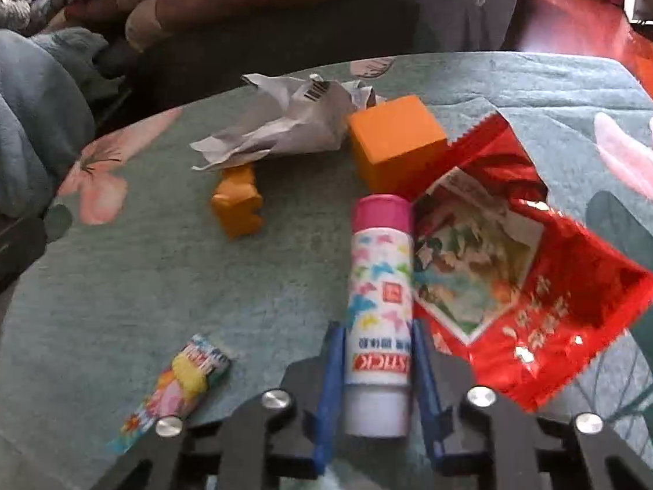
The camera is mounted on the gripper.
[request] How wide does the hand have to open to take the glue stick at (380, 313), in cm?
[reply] 2.2
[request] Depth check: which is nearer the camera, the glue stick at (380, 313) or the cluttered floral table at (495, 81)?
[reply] glue stick
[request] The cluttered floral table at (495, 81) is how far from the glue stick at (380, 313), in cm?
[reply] 18.8
